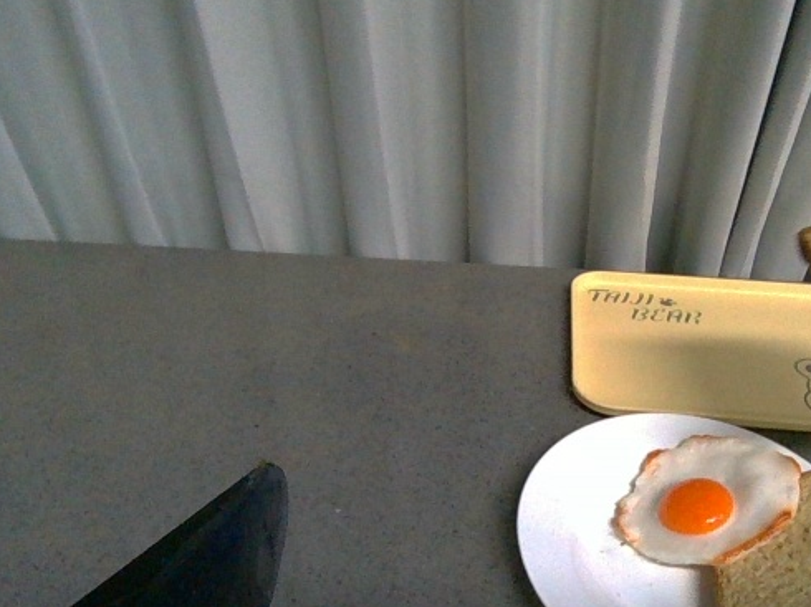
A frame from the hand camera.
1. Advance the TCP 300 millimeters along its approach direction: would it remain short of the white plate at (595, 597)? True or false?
False
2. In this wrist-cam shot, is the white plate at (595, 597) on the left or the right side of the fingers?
Right
